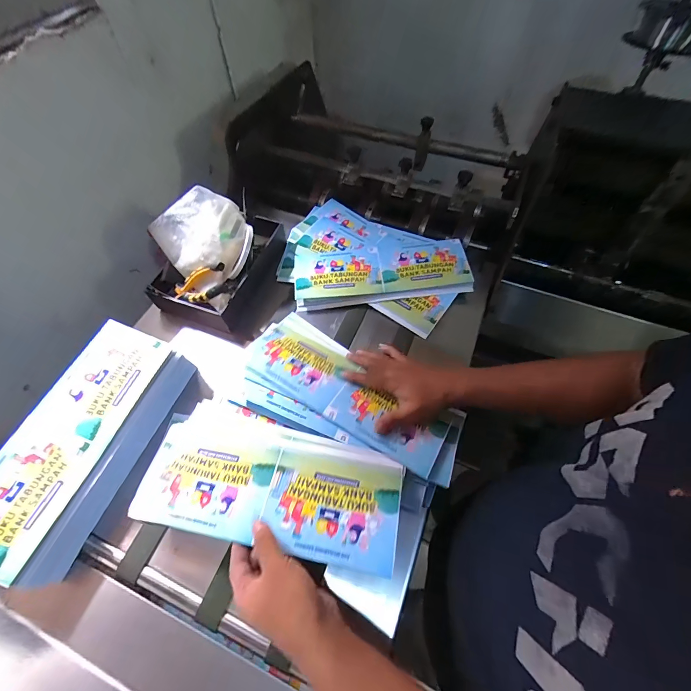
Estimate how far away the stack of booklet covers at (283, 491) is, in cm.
42.3
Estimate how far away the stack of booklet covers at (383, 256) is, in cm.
61.9
